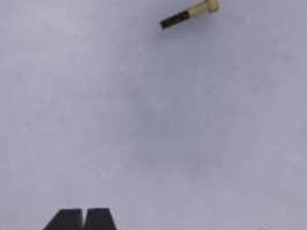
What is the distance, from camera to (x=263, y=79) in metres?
0.151

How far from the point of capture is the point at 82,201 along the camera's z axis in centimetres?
16.1

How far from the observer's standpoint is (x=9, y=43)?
13.9cm

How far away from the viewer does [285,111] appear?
15.6cm

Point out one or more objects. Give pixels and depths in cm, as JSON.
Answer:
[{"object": "bolt", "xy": [192, 12], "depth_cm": 13.6}]

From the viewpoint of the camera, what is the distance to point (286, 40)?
0.147 meters

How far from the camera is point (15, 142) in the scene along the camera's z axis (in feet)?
0.494

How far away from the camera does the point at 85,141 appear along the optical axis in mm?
153

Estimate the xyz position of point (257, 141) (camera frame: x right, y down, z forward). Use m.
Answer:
(0.047, 0.012, 0.159)

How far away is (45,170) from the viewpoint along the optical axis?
155mm
